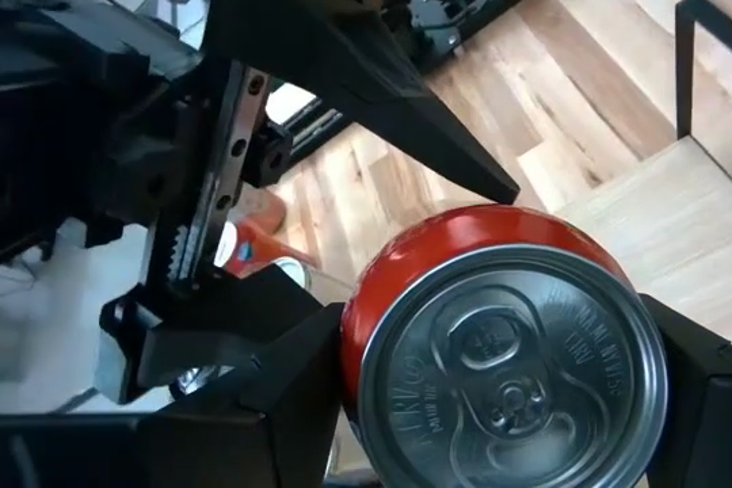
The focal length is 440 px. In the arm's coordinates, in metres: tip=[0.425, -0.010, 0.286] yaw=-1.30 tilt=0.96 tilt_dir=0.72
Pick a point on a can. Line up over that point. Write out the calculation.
Can: pixel (504, 359)
Going straight down, the gripper lands at: (456, 323)
Error right in the picture: about 0.019 m
Error up in the picture: about -0.016 m
Picture right, in the arm's axes = (cos(yaw), sin(yaw)) = (cos(-1.30), sin(-1.30)) = (0.267, -0.964)
Picture up, in the arm's axes = (-sin(yaw), cos(yaw)) = (0.964, 0.267)
Move = error right * picture right + error up * picture up = 0.019 * (0.267, -0.964) + (-0.016) * (0.964, 0.267) = (-0.010, -0.023) m
Goal = tip + move = (0.425, -0.010) + (-0.010, -0.023) = (0.415, -0.033) m
Length of the move = sqrt((-0.010)^2 + (-0.023)^2) = 0.025 m
Lined up before moving (within 0.02 m)? 0.025 >= 0.02, so no
